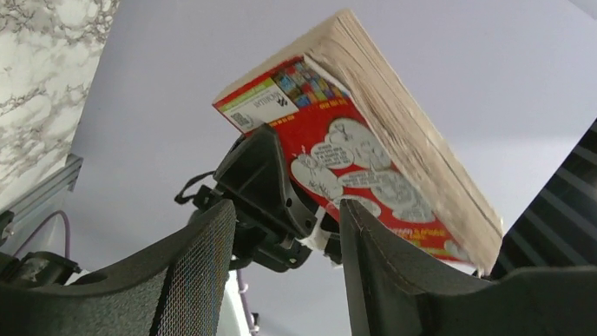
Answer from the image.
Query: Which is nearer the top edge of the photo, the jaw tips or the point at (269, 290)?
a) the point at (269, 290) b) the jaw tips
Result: b)
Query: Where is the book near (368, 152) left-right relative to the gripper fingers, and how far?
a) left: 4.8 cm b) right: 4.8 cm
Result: b)
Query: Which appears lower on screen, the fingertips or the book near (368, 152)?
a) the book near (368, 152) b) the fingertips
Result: b)
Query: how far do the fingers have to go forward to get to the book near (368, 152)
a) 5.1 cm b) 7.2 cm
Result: b)
